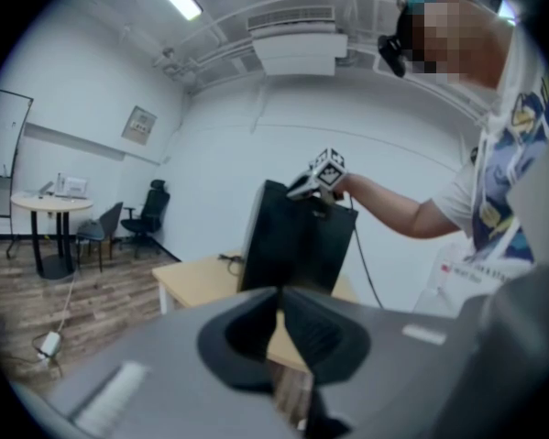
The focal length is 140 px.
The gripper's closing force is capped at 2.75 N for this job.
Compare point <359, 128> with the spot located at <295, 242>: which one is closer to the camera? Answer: spot located at <295, 242>
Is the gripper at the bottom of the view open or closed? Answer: Open, at least partly
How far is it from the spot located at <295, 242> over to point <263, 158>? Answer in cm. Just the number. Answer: 127
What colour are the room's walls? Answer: White
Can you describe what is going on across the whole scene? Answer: A person on the right reaches toward a dark, boxy object at a light wooden table, with a device bearing black-and-white markers at their hand. Behind them is a pale room with a wood-look floor, chairs and a round table on the left. Ducts and pipes run along the ceiling.
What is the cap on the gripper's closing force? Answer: The closing force is capped at 2.75 N.
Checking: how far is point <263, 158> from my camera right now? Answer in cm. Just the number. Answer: 147
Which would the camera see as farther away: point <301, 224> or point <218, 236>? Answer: point <218, 236>
